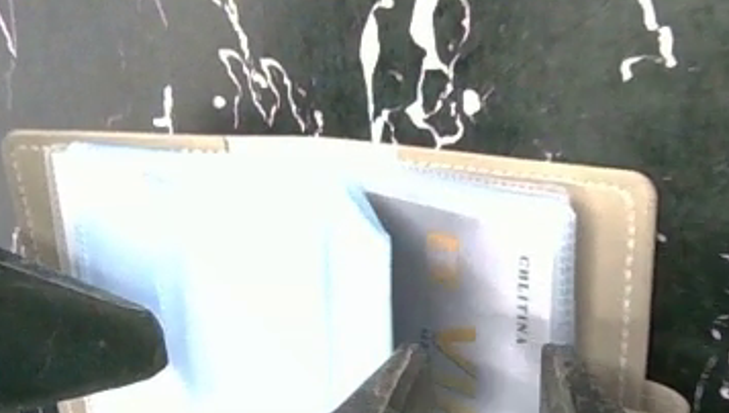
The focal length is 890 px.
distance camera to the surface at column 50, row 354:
19.8 centimeters
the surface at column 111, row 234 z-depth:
22.0 centimeters
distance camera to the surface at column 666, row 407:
16.3 centimeters
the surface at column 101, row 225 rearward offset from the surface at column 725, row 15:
7.7 centimeters
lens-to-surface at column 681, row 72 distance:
15.1 centimeters
